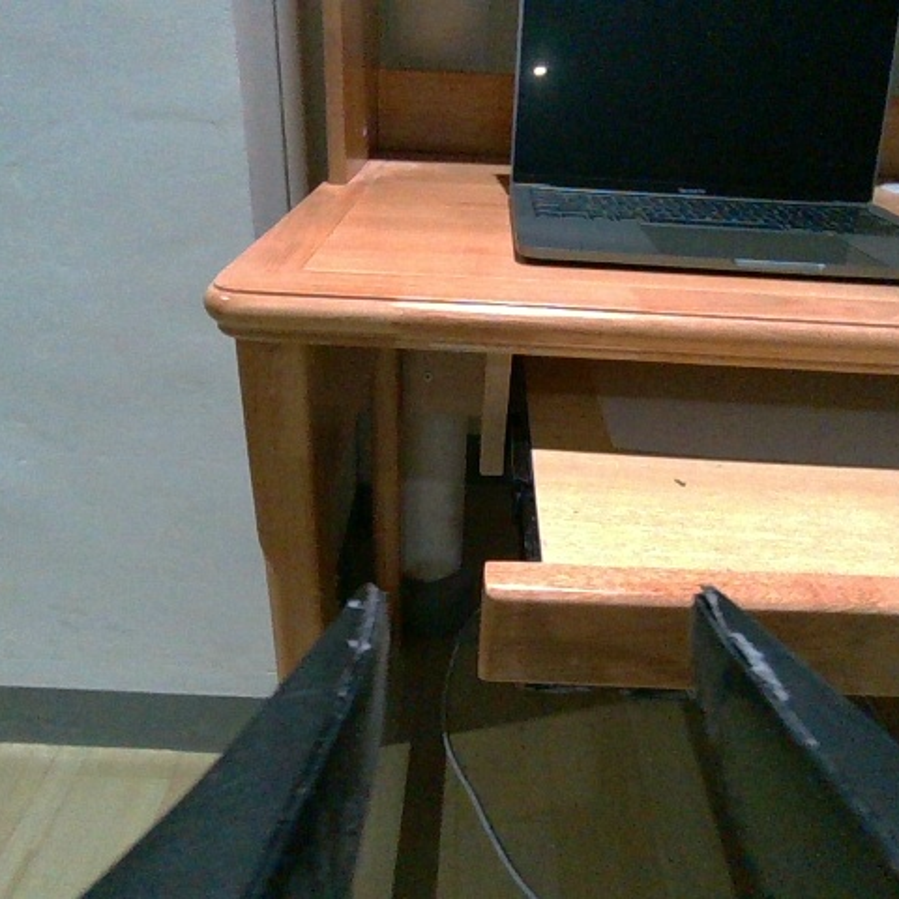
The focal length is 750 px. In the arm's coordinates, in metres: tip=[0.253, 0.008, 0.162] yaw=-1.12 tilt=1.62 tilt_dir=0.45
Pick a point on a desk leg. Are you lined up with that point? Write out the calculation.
Desk leg: pixel (291, 508)
Spot straight below the gripper: (516, 852)
Error right in the image ≈ -0.108 m
Error up in the image ≈ 0.291 m
Image right, in the arm's axes = (cos(yaw), sin(yaw)) = (cos(-1.12), sin(-1.12)) = (0.436, -0.900)
Image up, in the arm's axes = (-sin(yaw), cos(yaw)) = (0.900, 0.436)
Move = error right · image right + error up · image up = -0.108 · (0.436, -0.900) + 0.291 · (0.900, 0.436) = (0.215, 0.224) m
Goal = tip + move = (0.253, 0.008) + (0.215, 0.224) = (0.468, 0.232) m
Distance to move = √(0.215² + 0.224²) = 0.310 m
Lined up (within 0.02 m)? 0.310 ≥ 0.02, so no
